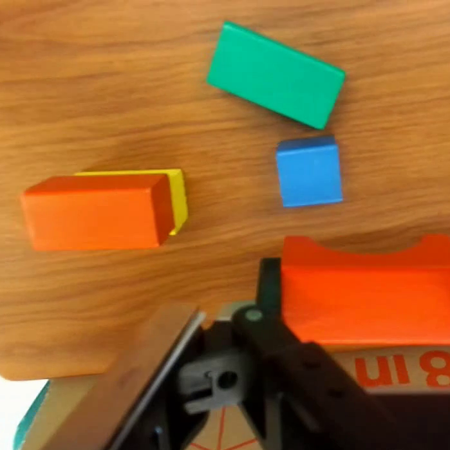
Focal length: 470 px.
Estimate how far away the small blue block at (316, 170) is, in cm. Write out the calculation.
True size ≈ 3.1 cm
Endpoints: (278, 175), (339, 168)
Size in pixels = √((339 - 278)² + (175 - 168)²) = 61 px
Distance from the camera = focal length × true size / size in pixels = 470 × 3.1 / 61 = 23.9 cm
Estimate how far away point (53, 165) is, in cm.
26.9
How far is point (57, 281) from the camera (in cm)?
29.7
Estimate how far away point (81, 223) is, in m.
0.216
